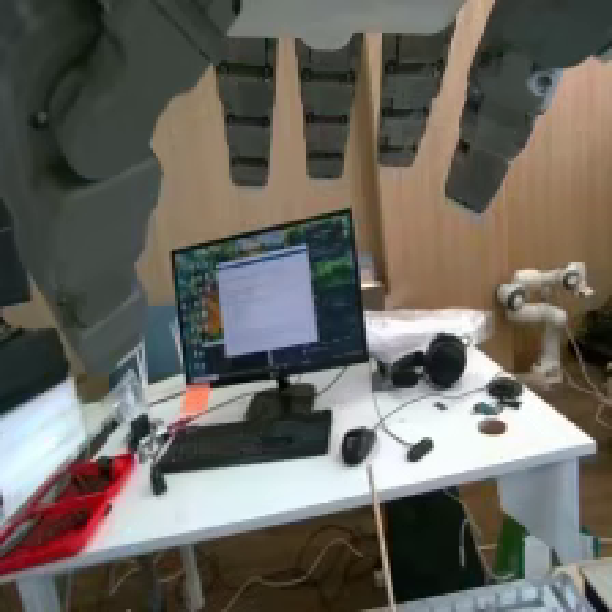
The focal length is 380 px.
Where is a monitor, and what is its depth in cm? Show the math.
Pixel: (271, 304)
Edges: (181, 319), (360, 299)
Apparent size = sqrt((360 - 181)**2 + (319 - 299)**2) = 180 px
True size ~ 53.3 cm
Distance from the camera = focal length * true size / apparent size = 380 * 53.3 / 180 = 112.5 cm
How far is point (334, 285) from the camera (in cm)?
104.2
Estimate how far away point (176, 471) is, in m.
0.921
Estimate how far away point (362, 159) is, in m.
2.677
